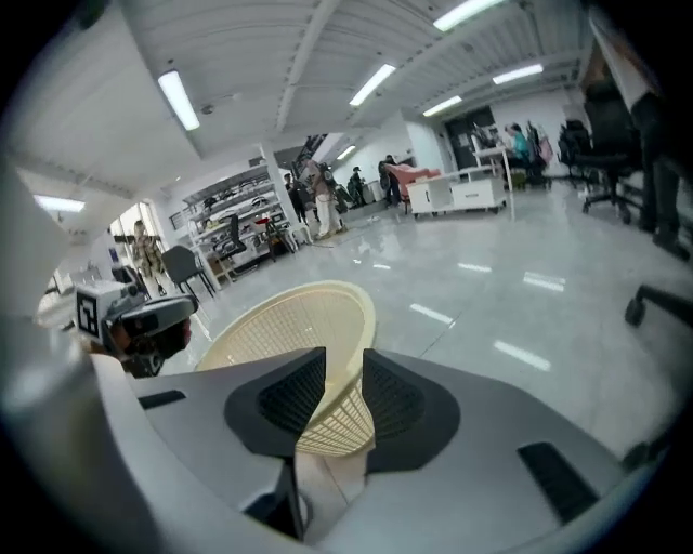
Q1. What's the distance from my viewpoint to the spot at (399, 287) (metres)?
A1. 0.68 metres or so.

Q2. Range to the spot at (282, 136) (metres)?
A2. The depth is 3.17 metres.

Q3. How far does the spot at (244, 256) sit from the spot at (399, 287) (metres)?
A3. 3.34 metres

